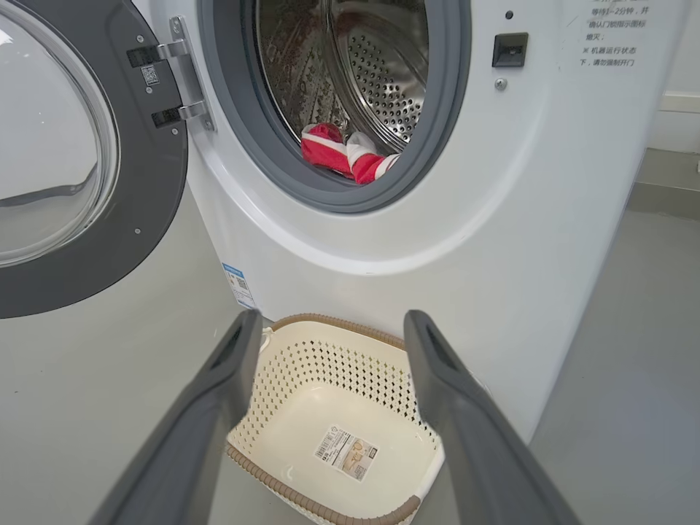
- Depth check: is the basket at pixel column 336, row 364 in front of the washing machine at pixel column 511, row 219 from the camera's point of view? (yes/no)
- No
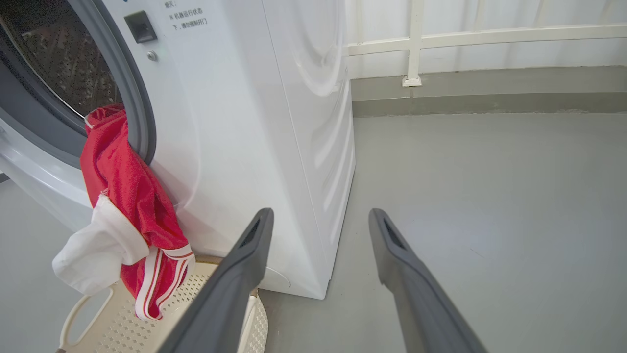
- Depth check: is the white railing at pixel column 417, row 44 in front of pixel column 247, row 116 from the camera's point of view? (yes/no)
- No
